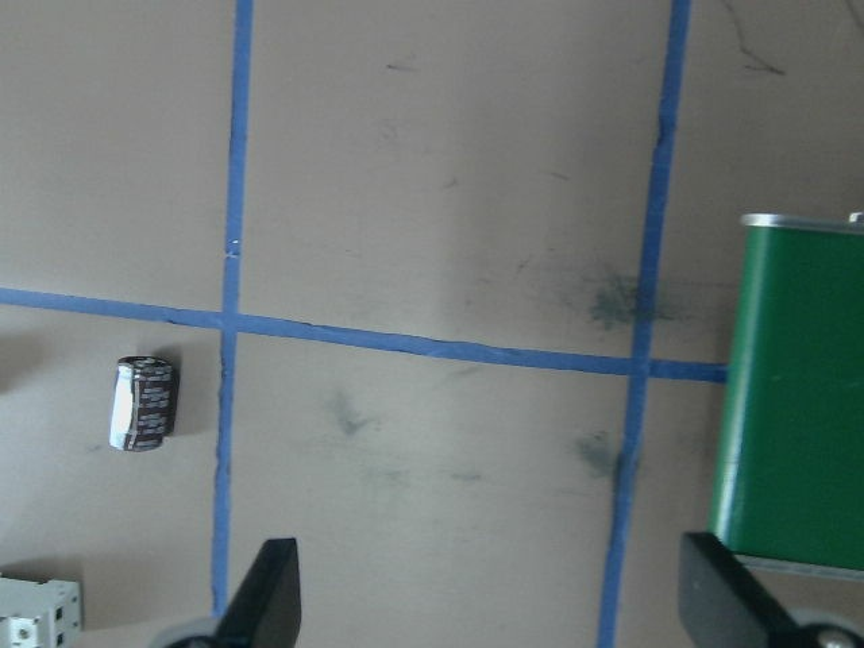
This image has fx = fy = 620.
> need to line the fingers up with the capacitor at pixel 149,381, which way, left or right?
Left
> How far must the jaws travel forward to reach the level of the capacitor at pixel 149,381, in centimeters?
Around 20.2 cm
